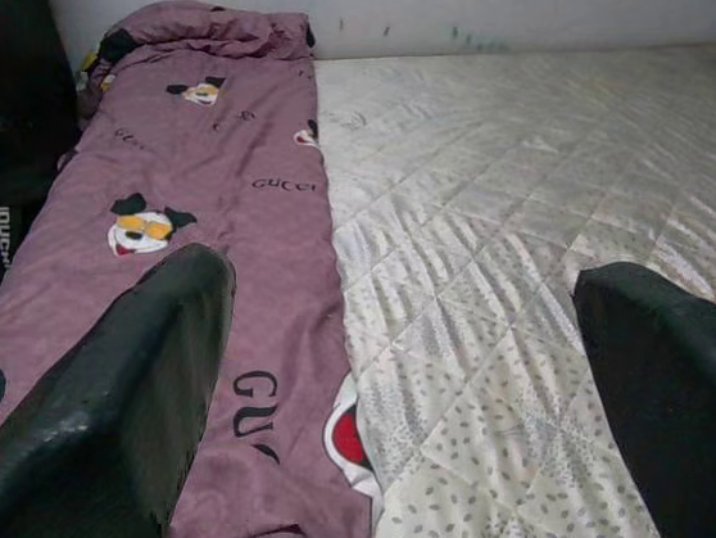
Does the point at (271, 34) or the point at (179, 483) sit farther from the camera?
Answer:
point at (271, 34)
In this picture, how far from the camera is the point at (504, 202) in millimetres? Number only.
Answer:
825
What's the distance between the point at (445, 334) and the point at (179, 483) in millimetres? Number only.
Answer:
548
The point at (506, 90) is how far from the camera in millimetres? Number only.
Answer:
1202
